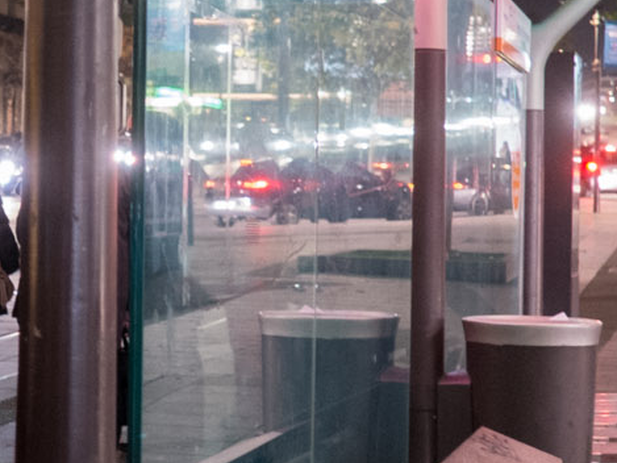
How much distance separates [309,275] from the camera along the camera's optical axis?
5.94m

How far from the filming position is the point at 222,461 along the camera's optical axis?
4.64 metres

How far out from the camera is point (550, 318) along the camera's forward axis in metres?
7.14

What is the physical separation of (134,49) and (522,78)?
8503 millimetres

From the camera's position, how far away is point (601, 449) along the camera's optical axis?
26.5 ft

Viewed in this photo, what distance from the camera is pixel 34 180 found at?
3564mm

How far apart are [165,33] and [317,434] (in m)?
2.07

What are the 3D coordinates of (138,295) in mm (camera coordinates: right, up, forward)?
(-341, -130, 3808)

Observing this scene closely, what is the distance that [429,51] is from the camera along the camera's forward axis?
24.7 feet

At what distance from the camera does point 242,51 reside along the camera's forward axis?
16.1ft

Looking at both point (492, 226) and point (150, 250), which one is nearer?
point (150, 250)

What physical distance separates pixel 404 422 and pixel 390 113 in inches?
47.3

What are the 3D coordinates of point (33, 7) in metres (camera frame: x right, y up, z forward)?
(-0.52, 0.42, 3.52)

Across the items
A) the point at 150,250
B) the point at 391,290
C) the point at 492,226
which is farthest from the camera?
the point at 492,226

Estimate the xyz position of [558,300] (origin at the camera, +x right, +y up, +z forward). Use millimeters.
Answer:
(1700, -471, 13574)

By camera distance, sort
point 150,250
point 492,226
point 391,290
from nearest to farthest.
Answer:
point 150,250 < point 391,290 < point 492,226

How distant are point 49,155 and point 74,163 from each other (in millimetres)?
50

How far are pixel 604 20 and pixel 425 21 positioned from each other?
83.3 feet

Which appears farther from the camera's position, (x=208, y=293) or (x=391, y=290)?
(x=391, y=290)

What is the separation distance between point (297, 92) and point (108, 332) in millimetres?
1982

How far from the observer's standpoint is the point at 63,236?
357cm

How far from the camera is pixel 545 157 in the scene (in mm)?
13560
